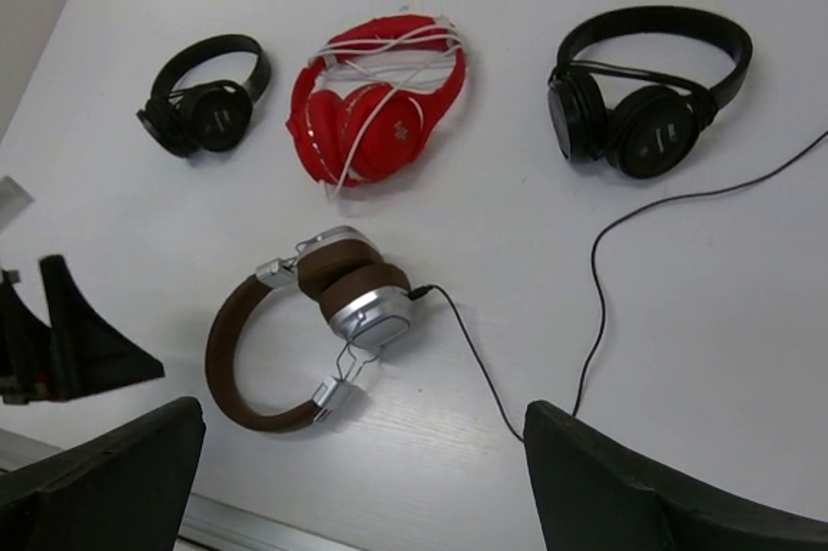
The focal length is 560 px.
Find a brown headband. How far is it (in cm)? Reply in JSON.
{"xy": [231, 321], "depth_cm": 53.5}
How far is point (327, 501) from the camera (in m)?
0.473
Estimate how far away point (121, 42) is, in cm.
76.4
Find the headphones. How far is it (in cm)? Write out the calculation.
Position in the image: (648, 135)
Edge pixels: (558, 64), (722, 108)
Size in the image = √((722 − 558)² + (108 − 64)²) = 170 px
True size ≈ 13.1 cm
Depth = focal length × true size / size in the image = 560 × 13.1 / 170 = 43.2 cm
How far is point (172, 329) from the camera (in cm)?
58.2
